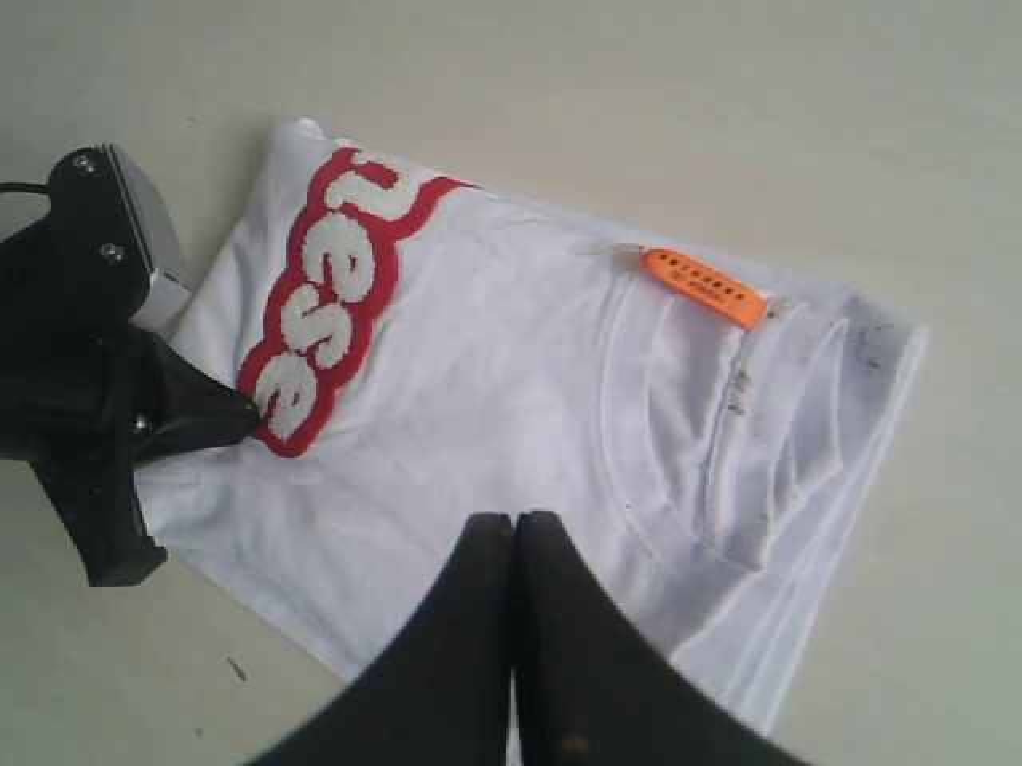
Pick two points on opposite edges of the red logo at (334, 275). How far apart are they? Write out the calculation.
Actual size ≈ 14.8 cm
Endpoints: (260, 409), (399, 159)
Size in pixels = √((399 − 260)² + (409 − 159)²) = 286 px
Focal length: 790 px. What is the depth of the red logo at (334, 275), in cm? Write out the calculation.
Depth = focal length × actual size ÷ size in pixels = 790 × 14.8 ÷ 286 = 40.9 cm
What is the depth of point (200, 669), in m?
0.37
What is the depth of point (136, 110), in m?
0.49
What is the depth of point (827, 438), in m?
0.31
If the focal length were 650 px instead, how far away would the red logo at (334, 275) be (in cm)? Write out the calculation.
Depth = focal length × actual size ÷ size in pixels = 650 × 14.8 ÷ 286 = 33.6 cm
